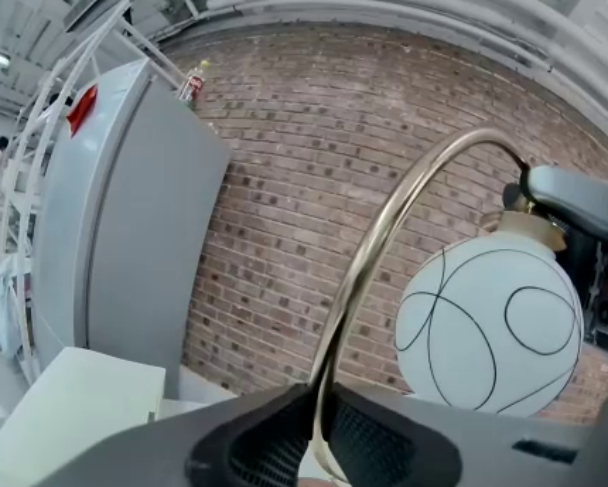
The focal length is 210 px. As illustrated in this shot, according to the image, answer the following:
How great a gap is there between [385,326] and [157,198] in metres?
0.973

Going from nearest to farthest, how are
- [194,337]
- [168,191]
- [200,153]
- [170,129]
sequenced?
1. [170,129]
2. [168,191]
3. [200,153]
4. [194,337]

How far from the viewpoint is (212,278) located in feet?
3.252

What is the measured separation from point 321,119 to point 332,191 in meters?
0.366

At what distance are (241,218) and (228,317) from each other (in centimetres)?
47.5

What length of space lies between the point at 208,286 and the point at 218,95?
3.536 feet

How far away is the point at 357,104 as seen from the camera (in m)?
0.927

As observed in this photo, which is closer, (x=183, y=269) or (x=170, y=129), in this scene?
(x=170, y=129)

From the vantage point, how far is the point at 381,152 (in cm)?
87.7

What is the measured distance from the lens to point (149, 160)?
574 mm

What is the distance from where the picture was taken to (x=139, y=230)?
605mm

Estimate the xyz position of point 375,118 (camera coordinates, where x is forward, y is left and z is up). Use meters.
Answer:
(0.901, -0.314, 0.579)

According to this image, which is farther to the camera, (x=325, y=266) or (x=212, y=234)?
(x=212, y=234)

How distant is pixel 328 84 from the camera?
971mm

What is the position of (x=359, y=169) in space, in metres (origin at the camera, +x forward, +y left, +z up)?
(0.889, -0.233, 0.321)

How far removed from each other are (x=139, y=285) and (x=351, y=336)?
2.768 feet

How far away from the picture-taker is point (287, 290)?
0.903 metres

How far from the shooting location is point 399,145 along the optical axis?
864 mm

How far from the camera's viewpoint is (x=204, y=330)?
981 mm

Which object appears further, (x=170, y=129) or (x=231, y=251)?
(x=231, y=251)

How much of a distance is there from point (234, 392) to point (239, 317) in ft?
1.399

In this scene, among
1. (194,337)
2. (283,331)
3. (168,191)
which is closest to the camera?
(168,191)

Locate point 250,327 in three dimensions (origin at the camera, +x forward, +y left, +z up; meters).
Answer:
(0.926, 0.251, -0.386)
